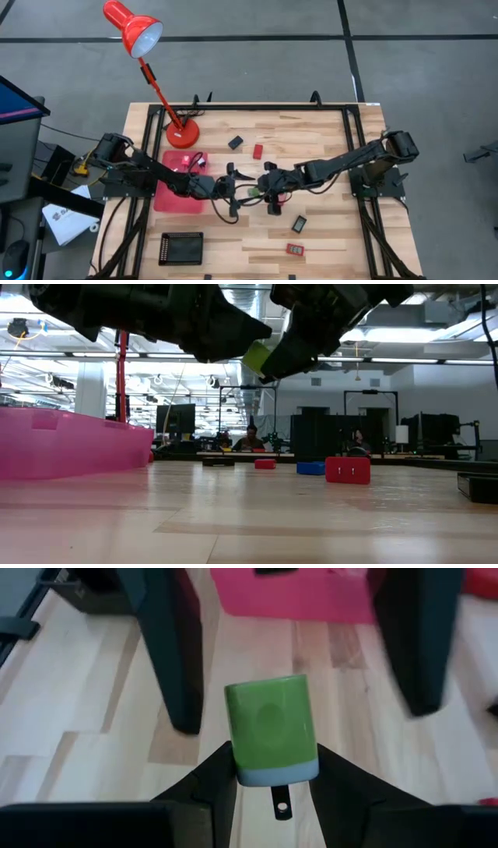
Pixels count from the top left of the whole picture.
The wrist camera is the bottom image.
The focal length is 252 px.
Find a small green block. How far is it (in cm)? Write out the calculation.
Location: (272, 727)
Opposite edges: (265, 680), (280, 785)
Size in pixels = √((280 − 265)² + (785 − 680)²) = 106 px
Actual size ≈ 3.1 cm
Distance = focal length × actual size / size in pixels = 252 × 3.1 / 106 = 7.4 cm
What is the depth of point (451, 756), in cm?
22.8
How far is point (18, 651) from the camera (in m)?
0.287
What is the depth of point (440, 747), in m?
0.231
